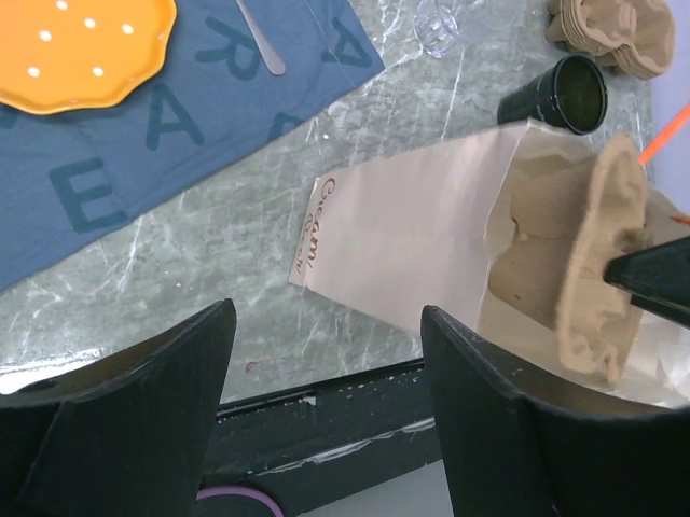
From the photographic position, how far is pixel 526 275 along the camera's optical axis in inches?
7.73

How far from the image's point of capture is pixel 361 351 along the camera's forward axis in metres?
0.463

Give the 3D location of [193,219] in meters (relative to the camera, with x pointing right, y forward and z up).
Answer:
(-0.138, 0.387, 0.039)

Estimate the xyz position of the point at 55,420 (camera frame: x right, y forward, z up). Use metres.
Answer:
(-0.040, 0.058, -0.022)

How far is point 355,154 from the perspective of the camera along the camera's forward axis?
457 millimetres

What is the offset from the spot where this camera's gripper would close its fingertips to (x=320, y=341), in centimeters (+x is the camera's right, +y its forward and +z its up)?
(-1.8, 29.3, -6.7)

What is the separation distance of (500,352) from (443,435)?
3.4cm

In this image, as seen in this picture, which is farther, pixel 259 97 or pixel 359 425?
pixel 359 425

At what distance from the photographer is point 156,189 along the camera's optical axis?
37.0 centimetres

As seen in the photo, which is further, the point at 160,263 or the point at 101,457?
the point at 160,263

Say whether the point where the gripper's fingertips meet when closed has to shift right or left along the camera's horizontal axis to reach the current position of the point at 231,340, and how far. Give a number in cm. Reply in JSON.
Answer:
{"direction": "left", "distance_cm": 3.3}

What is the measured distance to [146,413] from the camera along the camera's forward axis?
84 millimetres

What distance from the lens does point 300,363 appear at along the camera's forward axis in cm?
43.3

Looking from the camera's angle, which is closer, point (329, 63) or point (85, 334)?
point (85, 334)

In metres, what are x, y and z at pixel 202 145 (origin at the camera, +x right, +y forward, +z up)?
(-0.130, 0.386, 0.106)

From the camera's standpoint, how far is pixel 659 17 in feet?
1.958

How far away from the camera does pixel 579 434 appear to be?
50mm

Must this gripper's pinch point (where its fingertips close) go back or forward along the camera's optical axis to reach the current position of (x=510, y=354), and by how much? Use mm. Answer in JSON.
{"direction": "back", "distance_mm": 52}

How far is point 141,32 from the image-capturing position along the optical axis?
0.355 m

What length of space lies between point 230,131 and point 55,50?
145mm

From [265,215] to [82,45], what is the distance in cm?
20.3

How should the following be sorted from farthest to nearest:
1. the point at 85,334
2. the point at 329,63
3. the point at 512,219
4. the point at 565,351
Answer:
the point at 329,63, the point at 85,334, the point at 512,219, the point at 565,351

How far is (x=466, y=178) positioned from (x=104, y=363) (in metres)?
0.183

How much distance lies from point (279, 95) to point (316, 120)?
0.146ft

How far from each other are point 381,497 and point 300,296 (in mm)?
248

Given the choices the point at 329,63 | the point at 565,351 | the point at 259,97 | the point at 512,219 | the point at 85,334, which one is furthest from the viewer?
the point at 329,63

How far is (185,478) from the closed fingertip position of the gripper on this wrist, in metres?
0.067
